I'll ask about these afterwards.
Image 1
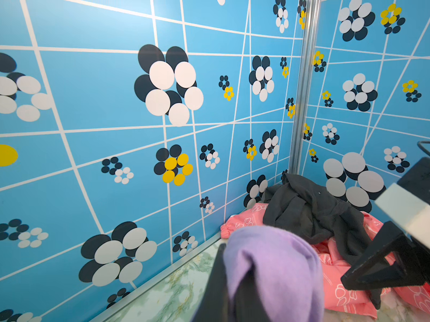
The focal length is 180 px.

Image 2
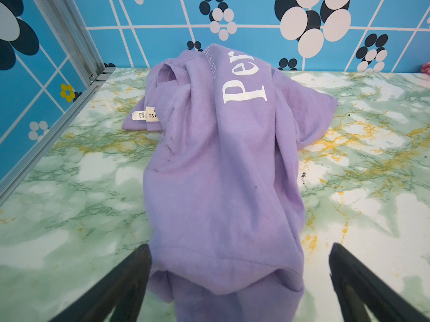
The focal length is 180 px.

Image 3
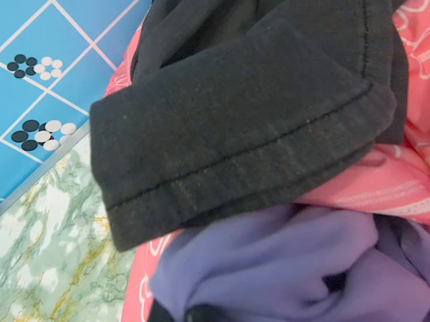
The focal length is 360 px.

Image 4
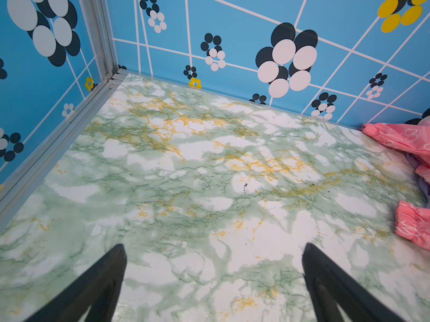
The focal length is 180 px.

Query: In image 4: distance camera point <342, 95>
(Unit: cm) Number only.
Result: 50.6
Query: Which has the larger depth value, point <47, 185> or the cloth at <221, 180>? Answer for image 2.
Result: point <47, 185>
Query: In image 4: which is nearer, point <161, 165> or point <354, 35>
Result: point <161, 165>
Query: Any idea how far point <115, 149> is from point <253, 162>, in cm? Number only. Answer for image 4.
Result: 27.0
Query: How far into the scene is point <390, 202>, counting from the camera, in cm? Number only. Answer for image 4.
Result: 39.2
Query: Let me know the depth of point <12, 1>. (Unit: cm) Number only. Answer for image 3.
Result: 36.4
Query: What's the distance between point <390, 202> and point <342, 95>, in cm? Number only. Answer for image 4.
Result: 28.2
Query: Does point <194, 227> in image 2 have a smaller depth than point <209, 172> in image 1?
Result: yes
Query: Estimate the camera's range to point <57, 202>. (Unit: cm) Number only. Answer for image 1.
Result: 37.1
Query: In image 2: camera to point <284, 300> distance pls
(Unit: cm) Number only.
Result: 11.5
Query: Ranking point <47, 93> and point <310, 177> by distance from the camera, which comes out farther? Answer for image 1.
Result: point <310, 177>
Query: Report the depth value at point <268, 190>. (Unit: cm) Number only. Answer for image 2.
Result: 13.3
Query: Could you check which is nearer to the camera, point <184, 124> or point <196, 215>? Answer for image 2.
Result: point <196, 215>
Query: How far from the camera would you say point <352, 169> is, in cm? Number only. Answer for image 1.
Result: 65.1
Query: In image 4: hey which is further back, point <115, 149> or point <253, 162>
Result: point <253, 162>
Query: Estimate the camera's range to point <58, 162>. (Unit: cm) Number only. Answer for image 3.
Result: 53.1
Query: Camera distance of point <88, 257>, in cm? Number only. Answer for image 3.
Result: 46.1
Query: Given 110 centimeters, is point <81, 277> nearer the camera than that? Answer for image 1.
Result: yes
